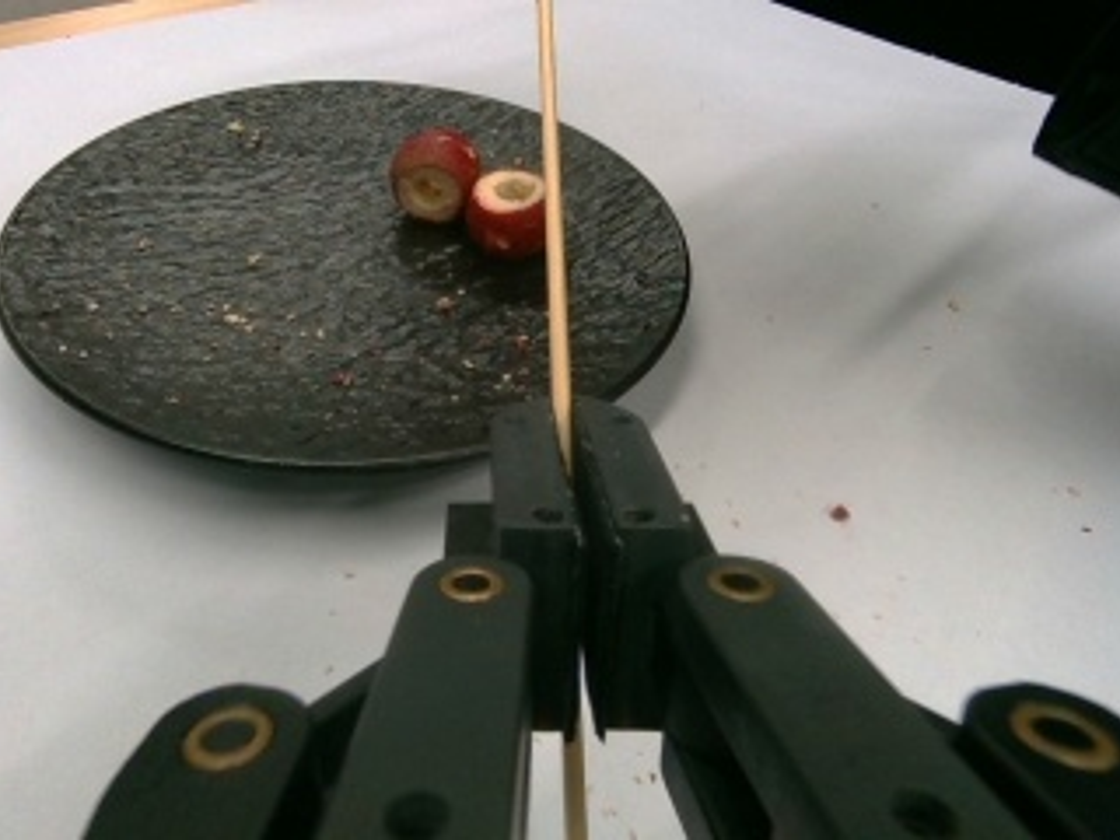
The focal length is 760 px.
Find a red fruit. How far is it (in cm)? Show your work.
Position in the image: (435, 166)
Edges: (411, 215), (454, 131)
Size in pixels = sqrt((454 - 411)^2 + (215 - 131)^2) = 94 px
Actual size: about 3.1 cm
Depth = focal length * actual size / size in pixels = 760 * 3.1 / 94 = 25.1 cm
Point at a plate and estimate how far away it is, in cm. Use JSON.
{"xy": [288, 330], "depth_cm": 22.1}
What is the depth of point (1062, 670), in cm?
17.3
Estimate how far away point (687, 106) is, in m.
0.38
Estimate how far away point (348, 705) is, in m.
0.07
